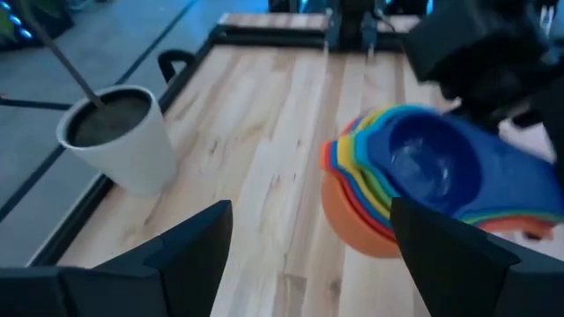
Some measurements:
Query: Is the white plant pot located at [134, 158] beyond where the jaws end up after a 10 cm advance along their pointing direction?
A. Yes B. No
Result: A. Yes
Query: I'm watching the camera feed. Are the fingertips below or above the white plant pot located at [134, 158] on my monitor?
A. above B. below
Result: B. below
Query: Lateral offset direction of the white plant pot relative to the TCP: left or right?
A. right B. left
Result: B. left
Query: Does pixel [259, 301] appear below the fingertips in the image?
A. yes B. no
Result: A. yes
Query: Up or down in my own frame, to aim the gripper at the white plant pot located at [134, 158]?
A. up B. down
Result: B. down
